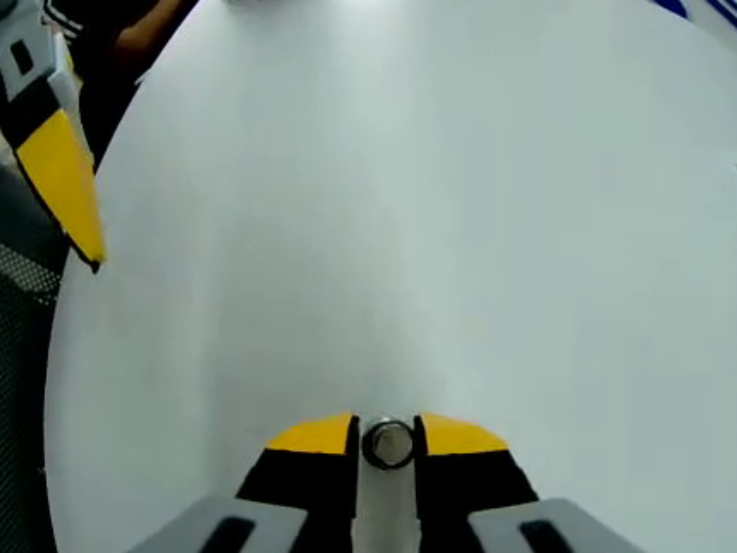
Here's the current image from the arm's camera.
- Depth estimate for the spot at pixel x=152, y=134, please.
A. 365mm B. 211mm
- B
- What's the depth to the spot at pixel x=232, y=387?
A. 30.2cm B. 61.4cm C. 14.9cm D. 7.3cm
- C
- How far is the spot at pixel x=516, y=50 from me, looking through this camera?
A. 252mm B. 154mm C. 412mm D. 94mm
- A
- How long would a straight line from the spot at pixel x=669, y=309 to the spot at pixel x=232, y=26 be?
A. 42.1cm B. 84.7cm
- A
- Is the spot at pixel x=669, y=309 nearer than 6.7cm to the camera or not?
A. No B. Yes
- A
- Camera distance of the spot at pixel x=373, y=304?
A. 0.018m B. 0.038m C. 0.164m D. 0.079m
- C
